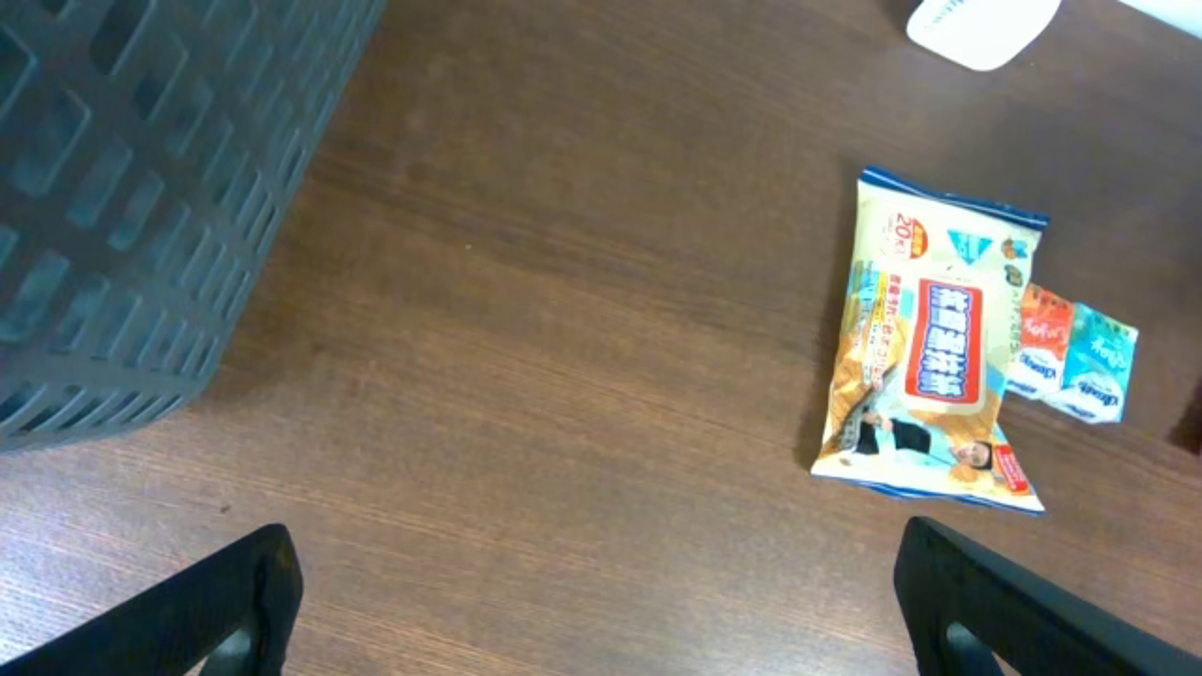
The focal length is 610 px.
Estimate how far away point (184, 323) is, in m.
0.251
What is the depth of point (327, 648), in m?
0.323
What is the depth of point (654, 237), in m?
0.409
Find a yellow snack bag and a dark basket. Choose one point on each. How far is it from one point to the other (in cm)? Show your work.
Yellow snack bag: pixel (915, 444), depth ≈ 38.1 cm
Dark basket: pixel (169, 94), depth ≈ 18.6 cm
Offset in the image plane ≈ 35.9 cm
Depth offset = 38.1 − 18.6 = 19.5 cm
Distance = √(offset in the image plane² + depth offset²) = √(35.9² + 19.5²) = 40.9 cm
